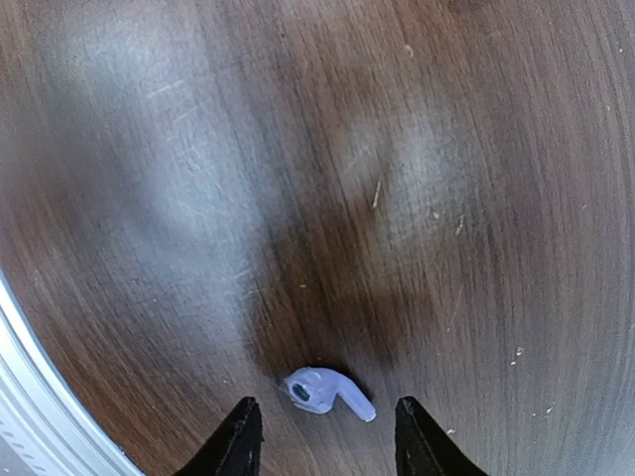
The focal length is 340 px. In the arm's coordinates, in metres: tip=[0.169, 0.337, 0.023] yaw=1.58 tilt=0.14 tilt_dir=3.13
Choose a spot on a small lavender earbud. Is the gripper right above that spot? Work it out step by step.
Small lavender earbud: at (314, 389)
Where the gripper would land: (327, 398)
Gap right in the image ≈ -0.005 m
Gap up in the image ≈ 0.004 m
Image right, in the arm's axes = (cos(yaw), sin(yaw)) = (cos(1.58), sin(1.58)) = (-0.009, 1.000)
Image up, in the arm's axes = (-sin(yaw), cos(yaw)) = (-1.000, -0.009)
Move = gap right * image right + gap up * image up = -0.005 * (-0.009, 1.000) + 0.004 * (-1.000, -0.009) = (-0.004, -0.005) m
Target = tip + move = (0.169, 0.337) + (-0.004, -0.005) = (0.165, 0.332) m
Length of the move = sqrt((-0.004)^2 + (-0.005)^2) = 0.006 m
Lined up (within 0.02 m)? 0.006 < 0.02, so yes
